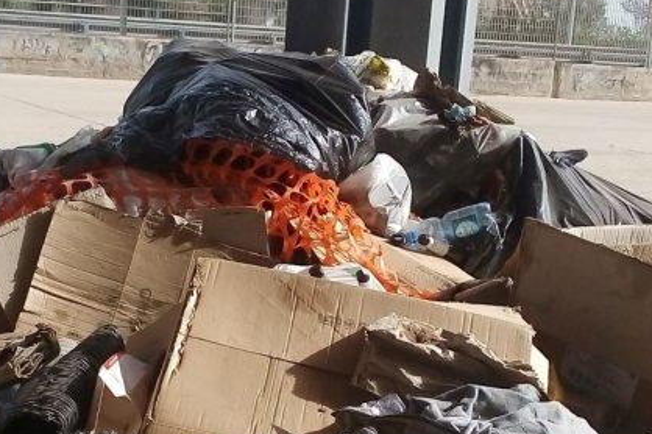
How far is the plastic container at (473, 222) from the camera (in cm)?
434.0
